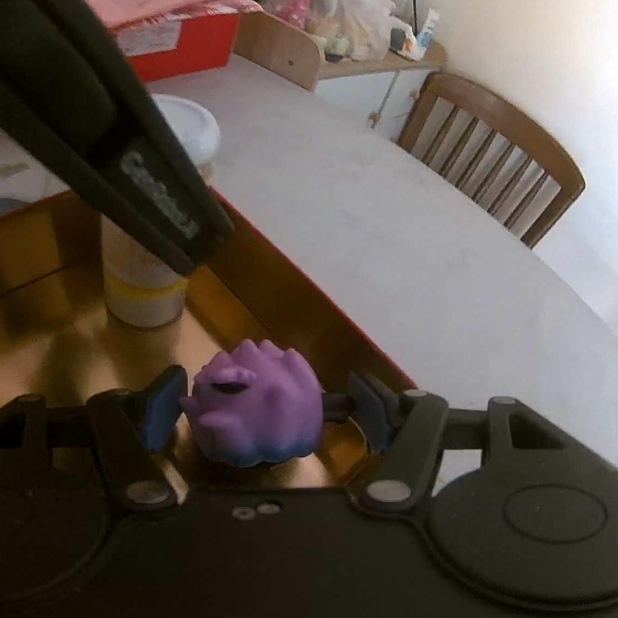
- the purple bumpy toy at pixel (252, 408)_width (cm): 4.2
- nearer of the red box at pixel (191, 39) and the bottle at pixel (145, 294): bottle
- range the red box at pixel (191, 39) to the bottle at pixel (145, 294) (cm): 35.1
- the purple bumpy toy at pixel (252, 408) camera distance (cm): 11.8
